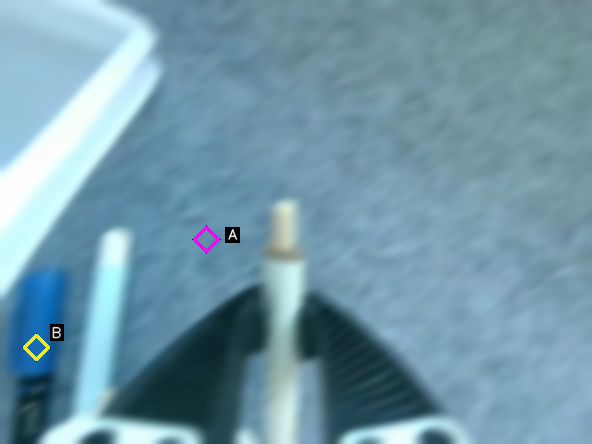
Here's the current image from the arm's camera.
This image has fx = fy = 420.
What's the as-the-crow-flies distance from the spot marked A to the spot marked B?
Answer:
Roughly 0.077m.
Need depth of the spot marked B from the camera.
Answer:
About 0.163m from the camera.
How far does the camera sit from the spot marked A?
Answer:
The spot marked A sits about 0.179m away.
